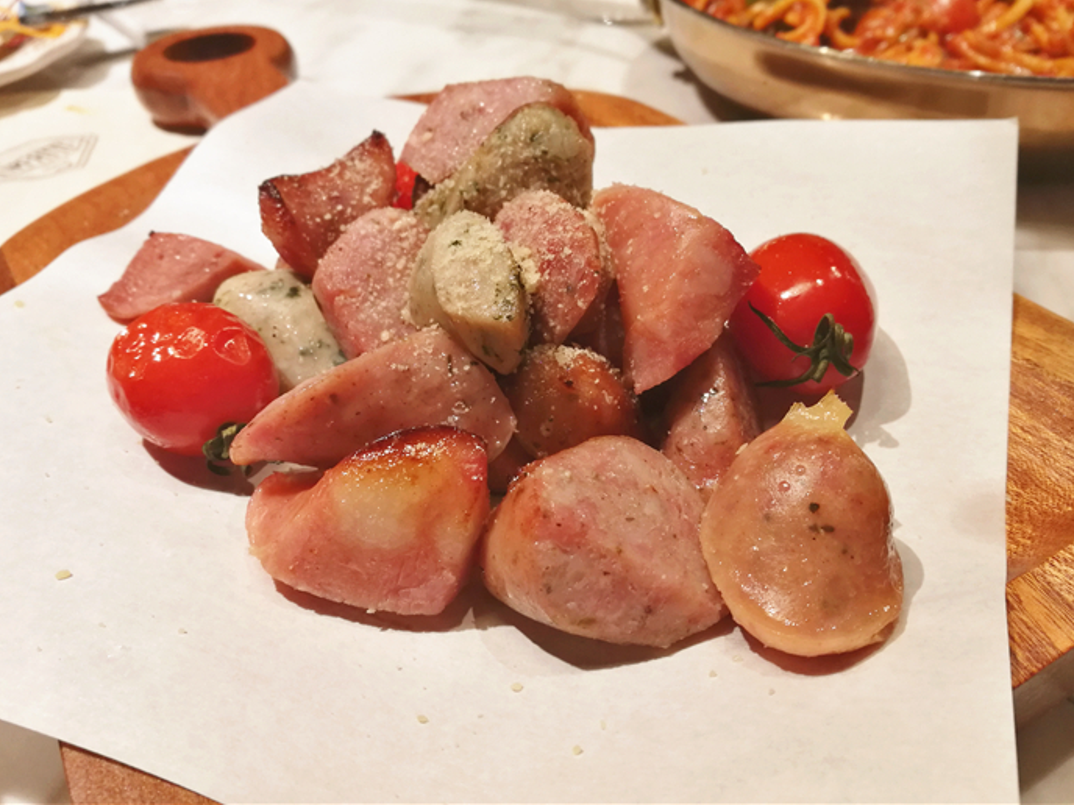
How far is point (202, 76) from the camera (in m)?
0.365
